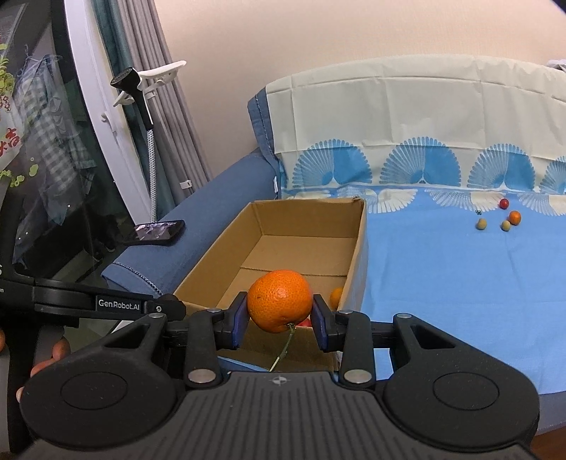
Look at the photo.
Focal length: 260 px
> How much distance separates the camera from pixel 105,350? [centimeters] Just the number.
6.0
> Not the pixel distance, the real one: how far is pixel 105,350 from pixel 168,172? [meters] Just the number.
1.085
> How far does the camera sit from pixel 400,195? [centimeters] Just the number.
74.2
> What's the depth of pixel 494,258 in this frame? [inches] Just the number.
17.5
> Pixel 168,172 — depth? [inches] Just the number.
39.9
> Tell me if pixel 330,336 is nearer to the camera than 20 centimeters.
Yes
